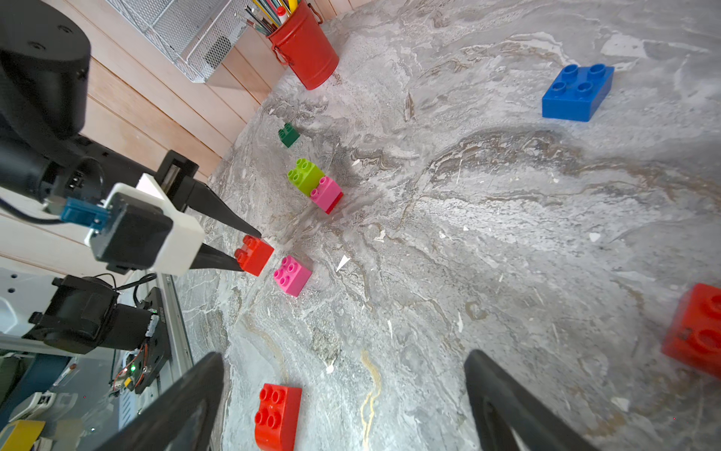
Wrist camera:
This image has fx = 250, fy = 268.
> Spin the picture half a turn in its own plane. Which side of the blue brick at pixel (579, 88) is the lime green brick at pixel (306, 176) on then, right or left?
right
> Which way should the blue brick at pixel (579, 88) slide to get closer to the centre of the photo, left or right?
left
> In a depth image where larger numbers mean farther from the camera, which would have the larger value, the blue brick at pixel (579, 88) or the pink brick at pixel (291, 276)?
the pink brick
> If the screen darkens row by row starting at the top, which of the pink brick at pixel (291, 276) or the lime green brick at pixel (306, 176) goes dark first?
the lime green brick
